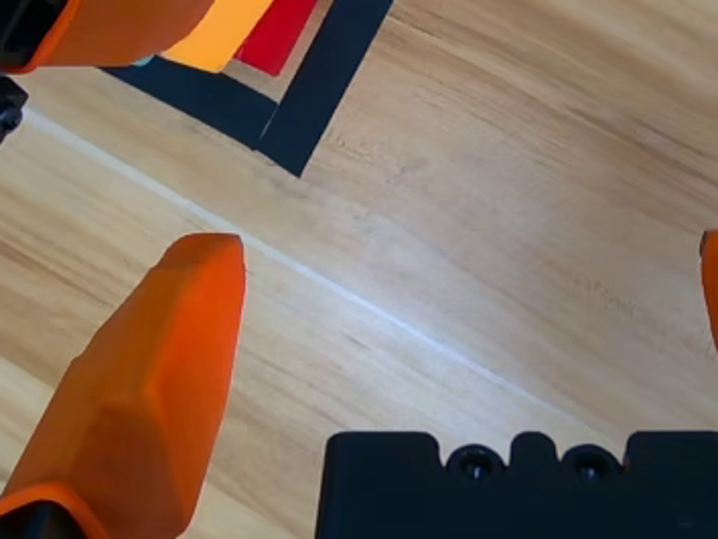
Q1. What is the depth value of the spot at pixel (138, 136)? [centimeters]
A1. 30.7 centimeters

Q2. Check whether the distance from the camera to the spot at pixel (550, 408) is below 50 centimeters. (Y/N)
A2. Y

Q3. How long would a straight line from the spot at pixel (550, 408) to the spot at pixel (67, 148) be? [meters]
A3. 0.206 meters

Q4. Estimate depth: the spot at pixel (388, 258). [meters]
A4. 0.290 meters

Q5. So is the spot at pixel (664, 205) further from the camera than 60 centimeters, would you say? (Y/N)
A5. N

